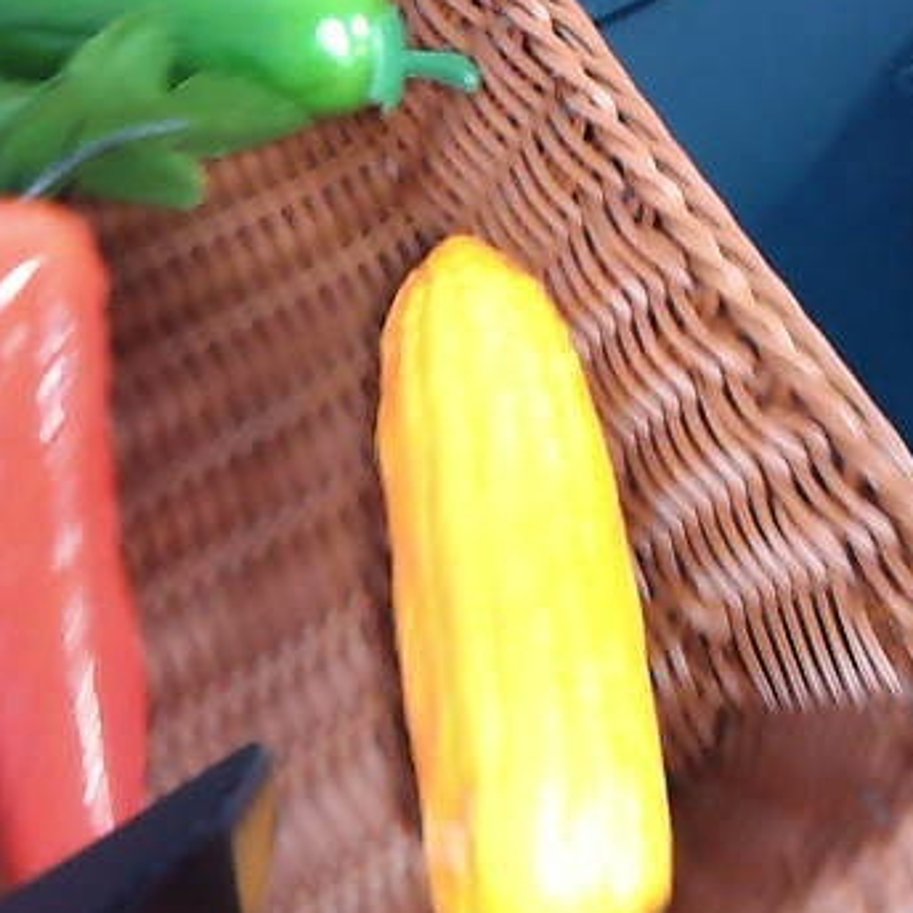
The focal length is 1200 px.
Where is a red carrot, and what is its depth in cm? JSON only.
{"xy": [11, 545], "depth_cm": 21.1}
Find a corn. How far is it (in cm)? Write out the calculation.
Location: (521, 617)
Opposite edges: (394, 627), (638, 593)
Size in the image = sqrt((638 - 394)^2 + (627 - 593)^2) = 246 px
Real size: about 4.6 cm
Distance from the camera = focal length * real size / size in the image = 1200 * 4.6 / 246 = 22.4 cm
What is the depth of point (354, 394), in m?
0.261
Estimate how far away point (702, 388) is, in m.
0.239
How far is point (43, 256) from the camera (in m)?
0.217
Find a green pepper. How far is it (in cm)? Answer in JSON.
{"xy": [86, 30], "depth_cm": 23.5}
